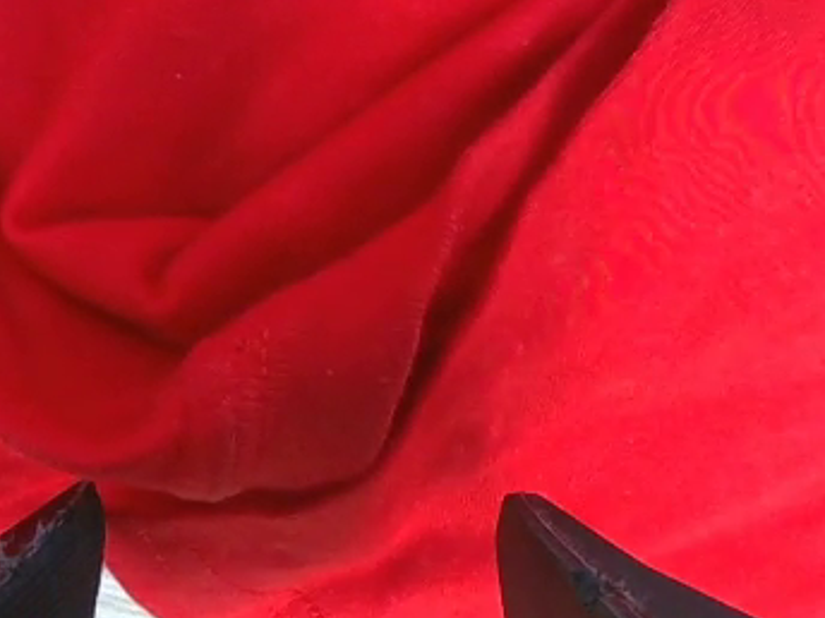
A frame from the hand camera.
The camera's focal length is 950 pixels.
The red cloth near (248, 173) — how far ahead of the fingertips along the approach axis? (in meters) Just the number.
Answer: 0.038
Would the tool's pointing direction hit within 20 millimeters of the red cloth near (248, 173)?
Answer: No.
